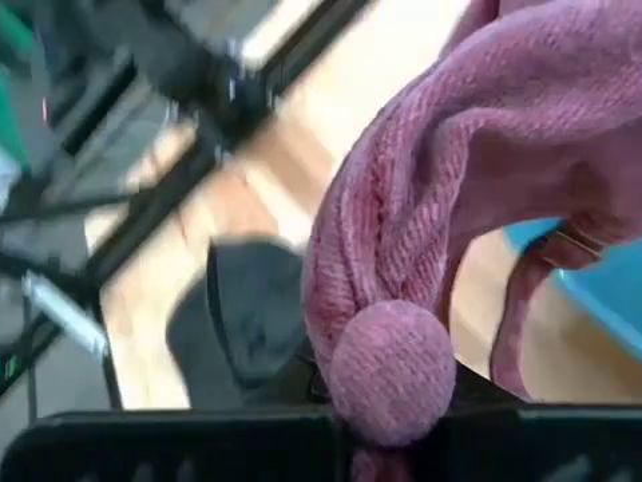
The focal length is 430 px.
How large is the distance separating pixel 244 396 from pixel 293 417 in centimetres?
43.1

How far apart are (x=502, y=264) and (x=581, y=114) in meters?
0.308

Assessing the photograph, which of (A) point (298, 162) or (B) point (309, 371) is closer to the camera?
(B) point (309, 371)

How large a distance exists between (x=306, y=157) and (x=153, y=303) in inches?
11.85

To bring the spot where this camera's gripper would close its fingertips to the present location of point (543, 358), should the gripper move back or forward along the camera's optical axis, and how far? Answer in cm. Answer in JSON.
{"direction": "forward", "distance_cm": 22.1}

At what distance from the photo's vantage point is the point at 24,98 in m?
1.070

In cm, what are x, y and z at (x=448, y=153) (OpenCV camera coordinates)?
(2.5, -1.7, 8.6)

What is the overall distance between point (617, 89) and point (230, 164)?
1.937 feet

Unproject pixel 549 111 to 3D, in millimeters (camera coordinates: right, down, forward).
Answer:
(46, -26, 87)

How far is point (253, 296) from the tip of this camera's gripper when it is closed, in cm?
39.0

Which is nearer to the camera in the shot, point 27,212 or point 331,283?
point 331,283

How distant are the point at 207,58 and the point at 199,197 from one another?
0.642ft

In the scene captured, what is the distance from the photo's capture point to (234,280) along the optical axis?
47.4 centimetres

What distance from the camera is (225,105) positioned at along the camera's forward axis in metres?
0.610

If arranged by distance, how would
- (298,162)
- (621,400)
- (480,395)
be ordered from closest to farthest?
(480,395) → (621,400) → (298,162)

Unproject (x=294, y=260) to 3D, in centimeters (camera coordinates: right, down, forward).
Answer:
(-2.8, 2.1, 46.5)

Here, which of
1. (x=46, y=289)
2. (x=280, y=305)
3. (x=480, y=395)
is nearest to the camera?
(x=480, y=395)

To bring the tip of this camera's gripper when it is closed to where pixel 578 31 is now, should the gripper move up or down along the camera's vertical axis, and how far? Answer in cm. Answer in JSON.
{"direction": "up", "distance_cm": 5.9}

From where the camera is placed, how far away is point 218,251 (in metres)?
0.461

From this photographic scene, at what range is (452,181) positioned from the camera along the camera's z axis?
0.085m

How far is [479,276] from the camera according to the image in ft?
1.247

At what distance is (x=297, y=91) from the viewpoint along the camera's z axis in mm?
615

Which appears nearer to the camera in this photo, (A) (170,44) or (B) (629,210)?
(B) (629,210)

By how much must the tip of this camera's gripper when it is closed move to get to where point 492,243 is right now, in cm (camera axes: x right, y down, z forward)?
(14.2, -1.7, 27.5)

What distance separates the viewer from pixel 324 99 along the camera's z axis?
1.897 feet

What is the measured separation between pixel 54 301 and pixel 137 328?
13.8 centimetres

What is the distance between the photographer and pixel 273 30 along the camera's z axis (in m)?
0.697
